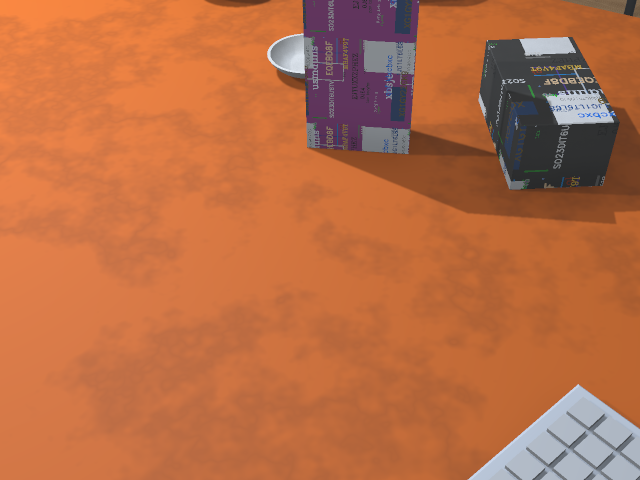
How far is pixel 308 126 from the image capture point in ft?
2.36

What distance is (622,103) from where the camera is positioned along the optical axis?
2.555 ft

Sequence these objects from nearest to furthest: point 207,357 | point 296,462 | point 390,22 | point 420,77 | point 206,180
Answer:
1. point 296,462
2. point 207,357
3. point 390,22
4. point 206,180
5. point 420,77

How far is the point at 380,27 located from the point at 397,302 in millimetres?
216

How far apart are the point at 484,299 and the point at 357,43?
0.739 feet

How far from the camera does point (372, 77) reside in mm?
678

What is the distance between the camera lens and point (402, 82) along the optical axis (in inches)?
26.67

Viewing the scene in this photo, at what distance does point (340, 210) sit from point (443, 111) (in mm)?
171

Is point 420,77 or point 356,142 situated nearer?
point 356,142

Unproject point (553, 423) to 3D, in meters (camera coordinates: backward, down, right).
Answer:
(-0.497, 0.109, 0.139)

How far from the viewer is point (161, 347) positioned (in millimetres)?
568

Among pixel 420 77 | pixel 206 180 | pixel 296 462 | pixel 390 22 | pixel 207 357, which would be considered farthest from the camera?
pixel 420 77

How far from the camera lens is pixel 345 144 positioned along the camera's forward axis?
0.73 metres

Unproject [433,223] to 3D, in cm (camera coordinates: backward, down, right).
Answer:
(-65.8, -1.3, 8.9)

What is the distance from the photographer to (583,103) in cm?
66.4

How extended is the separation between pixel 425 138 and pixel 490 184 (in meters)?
0.08

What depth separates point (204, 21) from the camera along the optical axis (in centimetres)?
91.0

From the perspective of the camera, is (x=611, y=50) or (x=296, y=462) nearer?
(x=296, y=462)

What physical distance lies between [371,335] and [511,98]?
0.776 feet

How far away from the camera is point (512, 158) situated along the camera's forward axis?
2.205 ft

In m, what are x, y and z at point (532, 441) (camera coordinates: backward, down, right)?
(-0.488, 0.118, 0.124)

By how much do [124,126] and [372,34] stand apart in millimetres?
253
